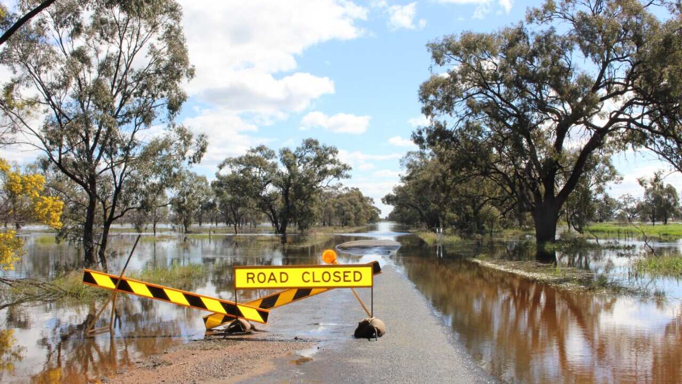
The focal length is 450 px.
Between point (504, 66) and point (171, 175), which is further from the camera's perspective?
point (504, 66)

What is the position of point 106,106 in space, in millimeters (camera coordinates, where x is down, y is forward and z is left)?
(-3412, 18062, 9402)

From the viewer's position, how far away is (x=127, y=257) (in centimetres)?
2903

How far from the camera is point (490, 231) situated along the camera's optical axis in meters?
53.6

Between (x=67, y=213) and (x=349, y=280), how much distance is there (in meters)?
16.9

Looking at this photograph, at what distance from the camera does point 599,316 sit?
32.2 feet

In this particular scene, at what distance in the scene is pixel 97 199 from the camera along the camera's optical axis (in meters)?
20.0

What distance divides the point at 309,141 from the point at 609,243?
3184cm

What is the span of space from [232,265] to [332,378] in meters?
16.6

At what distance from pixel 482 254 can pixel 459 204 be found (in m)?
13.5

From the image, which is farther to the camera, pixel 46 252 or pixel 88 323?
pixel 46 252

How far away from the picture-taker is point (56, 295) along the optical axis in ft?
39.2

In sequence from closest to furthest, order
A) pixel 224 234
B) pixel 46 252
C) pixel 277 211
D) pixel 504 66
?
pixel 504 66, pixel 46 252, pixel 277 211, pixel 224 234

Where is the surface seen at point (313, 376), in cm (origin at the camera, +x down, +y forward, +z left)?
(241, 589, 36)

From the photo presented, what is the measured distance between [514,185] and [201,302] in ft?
88.0

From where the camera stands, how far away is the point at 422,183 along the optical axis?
46.0m

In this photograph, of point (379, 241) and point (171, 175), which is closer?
point (171, 175)

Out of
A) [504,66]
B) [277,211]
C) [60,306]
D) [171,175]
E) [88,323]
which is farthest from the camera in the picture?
[277,211]

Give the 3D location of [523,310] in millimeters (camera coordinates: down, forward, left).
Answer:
(2752, 10445, -4237)

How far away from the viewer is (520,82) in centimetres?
2469

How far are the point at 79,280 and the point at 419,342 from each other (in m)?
10.4

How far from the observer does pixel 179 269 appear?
18.0 metres

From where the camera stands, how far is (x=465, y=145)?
28016 mm
